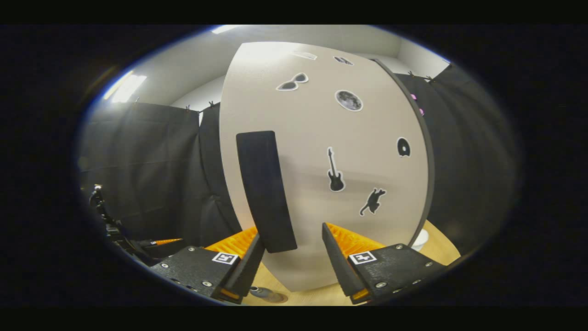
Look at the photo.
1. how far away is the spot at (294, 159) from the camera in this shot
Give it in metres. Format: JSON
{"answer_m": 0.155}
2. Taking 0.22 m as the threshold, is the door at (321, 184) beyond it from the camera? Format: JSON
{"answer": false}
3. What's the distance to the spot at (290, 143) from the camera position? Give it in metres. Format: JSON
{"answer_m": 0.153}
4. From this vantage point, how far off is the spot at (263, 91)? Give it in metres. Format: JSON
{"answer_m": 0.141}
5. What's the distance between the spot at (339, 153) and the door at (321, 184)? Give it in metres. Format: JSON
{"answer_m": 0.046}
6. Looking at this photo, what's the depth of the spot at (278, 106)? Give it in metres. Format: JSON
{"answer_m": 0.146}
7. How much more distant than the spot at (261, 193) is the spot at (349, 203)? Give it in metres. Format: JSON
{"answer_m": 0.050}
